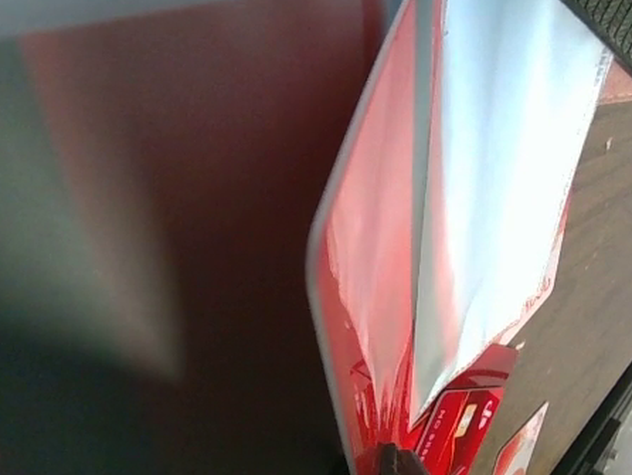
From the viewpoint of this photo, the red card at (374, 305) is 0.10 m away.
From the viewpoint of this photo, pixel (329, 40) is 0.08 m away.
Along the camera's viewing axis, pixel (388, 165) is 0.09 m out.
